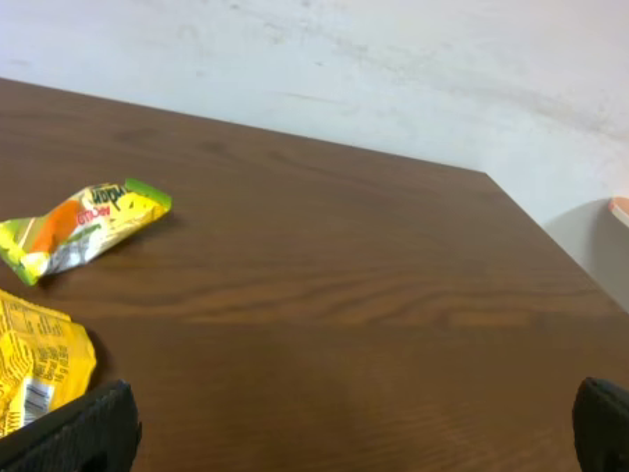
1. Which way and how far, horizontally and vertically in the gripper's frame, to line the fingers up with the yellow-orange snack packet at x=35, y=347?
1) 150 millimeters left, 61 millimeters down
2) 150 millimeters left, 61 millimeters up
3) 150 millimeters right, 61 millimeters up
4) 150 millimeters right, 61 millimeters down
1
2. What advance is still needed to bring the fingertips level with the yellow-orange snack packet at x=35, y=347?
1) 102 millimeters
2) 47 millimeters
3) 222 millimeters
1
